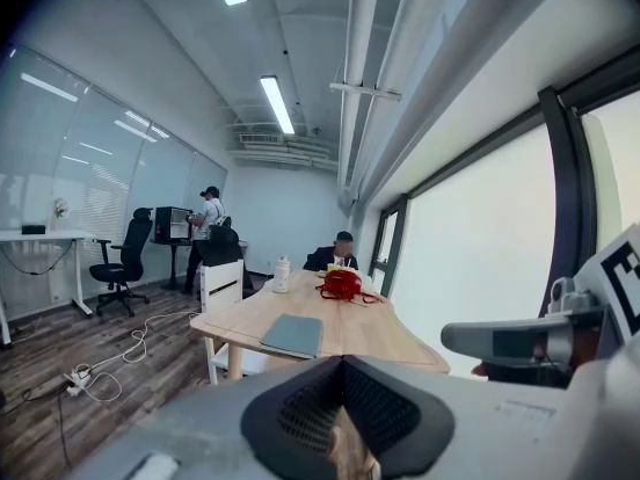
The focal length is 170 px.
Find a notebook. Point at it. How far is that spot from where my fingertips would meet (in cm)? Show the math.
Where the fingertips would meet: at (347, 346), depth ≈ 11.0 cm
Notebook: at (292, 334), depth ≈ 47.4 cm
Ahead = object depth - fingertip depth = 47.4 - 11.0 = 36.4 cm
Right of the fingertips ≈ -13.1 cm
Down from the fingertips ≈ 14.4 cm
Straight-line distance = sqrt(ahead^2 + right^2 + down^2) = sqrt(36.4^2 + (-13.1)^2 + 14.4^2) = 41.3 cm
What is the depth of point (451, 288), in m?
0.971
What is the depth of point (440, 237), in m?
1.177
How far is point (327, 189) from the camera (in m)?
3.644
